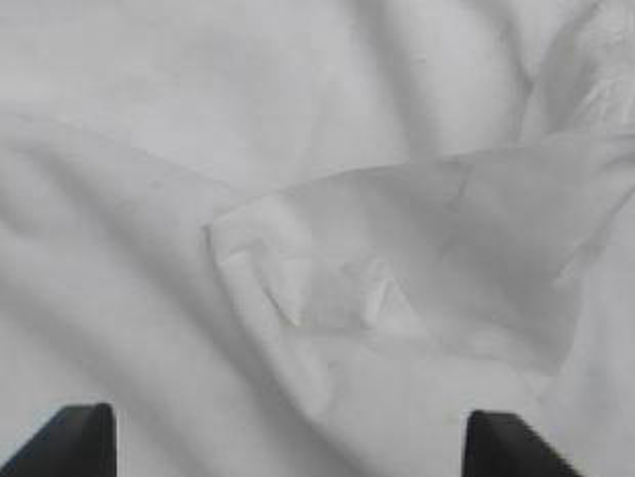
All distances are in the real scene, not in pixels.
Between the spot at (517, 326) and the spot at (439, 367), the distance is 2.6 cm.
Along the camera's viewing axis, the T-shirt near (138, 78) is 31.7 cm out.
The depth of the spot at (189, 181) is 31.4 cm.
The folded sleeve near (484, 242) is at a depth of 29.7 cm.
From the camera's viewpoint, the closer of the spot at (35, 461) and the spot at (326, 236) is the spot at (35, 461).
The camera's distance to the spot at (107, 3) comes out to 31.9 cm.
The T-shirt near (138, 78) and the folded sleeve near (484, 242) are 11.9 cm apart.
